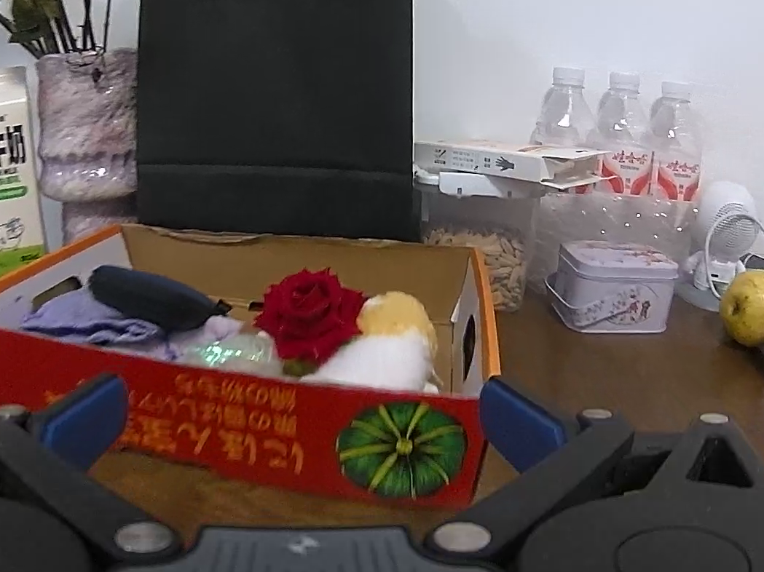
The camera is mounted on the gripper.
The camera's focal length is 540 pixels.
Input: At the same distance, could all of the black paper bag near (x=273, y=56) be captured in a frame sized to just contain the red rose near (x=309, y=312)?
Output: no
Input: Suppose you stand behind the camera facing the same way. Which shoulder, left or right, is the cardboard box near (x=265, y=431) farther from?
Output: right
